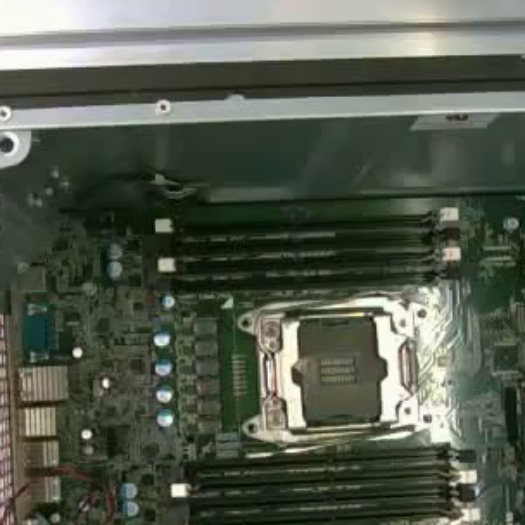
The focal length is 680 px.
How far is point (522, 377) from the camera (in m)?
0.36
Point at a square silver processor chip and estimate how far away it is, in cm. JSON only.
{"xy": [337, 361], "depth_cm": 36.0}
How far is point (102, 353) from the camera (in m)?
0.36
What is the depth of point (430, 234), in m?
0.36
